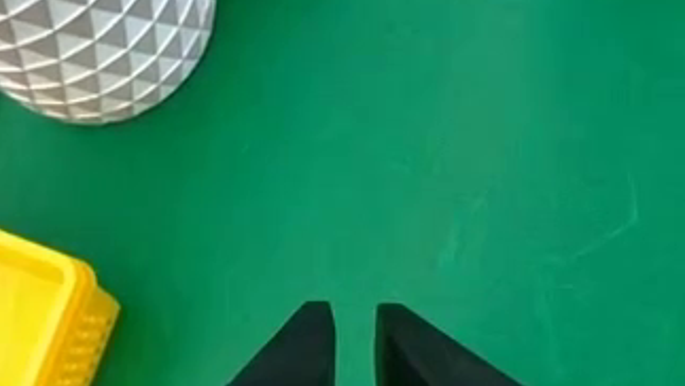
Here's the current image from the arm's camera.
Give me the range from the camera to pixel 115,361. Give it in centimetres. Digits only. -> 31.6
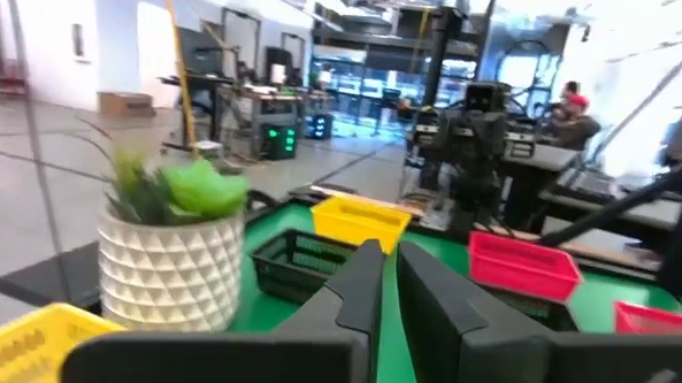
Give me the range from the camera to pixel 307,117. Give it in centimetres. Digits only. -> 452.6
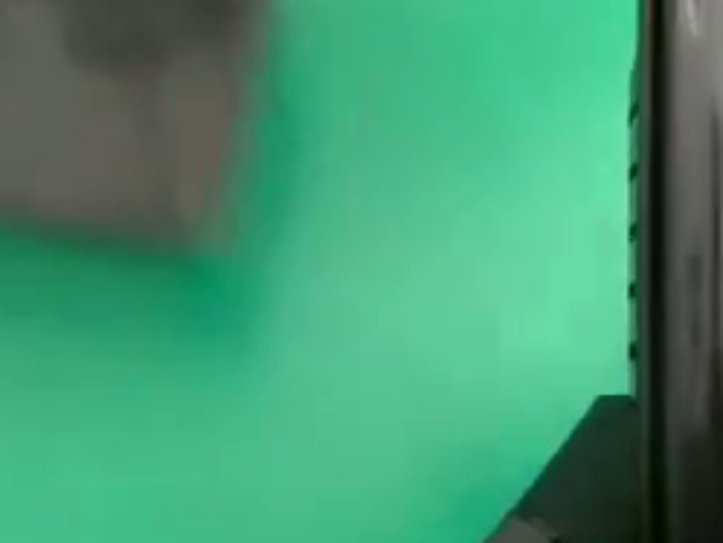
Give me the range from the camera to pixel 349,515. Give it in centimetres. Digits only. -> 22.8
